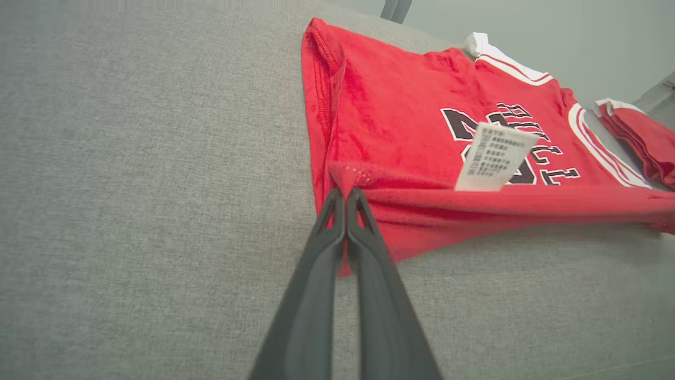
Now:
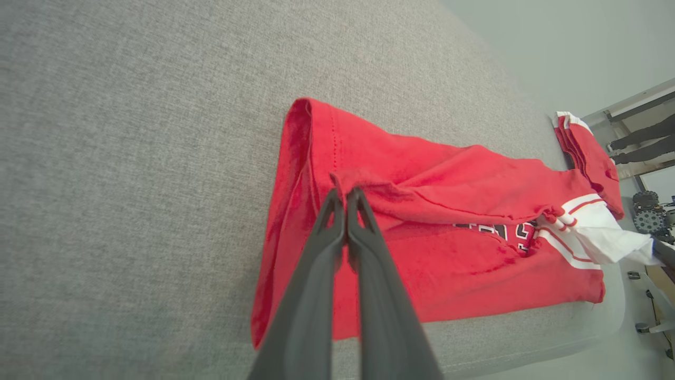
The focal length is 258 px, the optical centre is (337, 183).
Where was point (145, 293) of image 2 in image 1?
[246, 320]
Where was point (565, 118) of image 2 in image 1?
[607, 105]
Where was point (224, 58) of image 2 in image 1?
[277, 133]
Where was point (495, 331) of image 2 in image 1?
[587, 339]
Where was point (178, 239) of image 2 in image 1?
[264, 274]
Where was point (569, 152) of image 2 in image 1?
[623, 137]
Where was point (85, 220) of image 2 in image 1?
[200, 267]
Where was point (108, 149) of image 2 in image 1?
[209, 214]
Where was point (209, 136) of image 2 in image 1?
[276, 192]
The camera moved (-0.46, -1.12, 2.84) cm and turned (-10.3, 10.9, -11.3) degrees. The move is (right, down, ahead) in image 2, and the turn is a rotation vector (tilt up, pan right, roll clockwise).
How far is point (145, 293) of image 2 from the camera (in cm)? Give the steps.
Match in image 1: (246, 320)
Lens distortion: small
Corrected for the turn = (246, 320) rotated by (10.3, -10.9, 11.3) degrees = (173, 250)
Parallax in y = 250 - 293 = -43 px
Pixels from centre = 250 - 183 = 67 px
Depth = (focal length * move down - pixels from centre * move ahead) / parallax = (258 * (-1.12) - 67 * 2.84) / (-43) = (-288.96 - 190.28) / (-43) = -479.24 / (-43) = 11.1 cm
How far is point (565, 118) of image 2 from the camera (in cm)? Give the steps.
Match in image 1: (607, 105)
Lens distortion: too large to triangulate
Depth by eye ≈ 41.0 cm
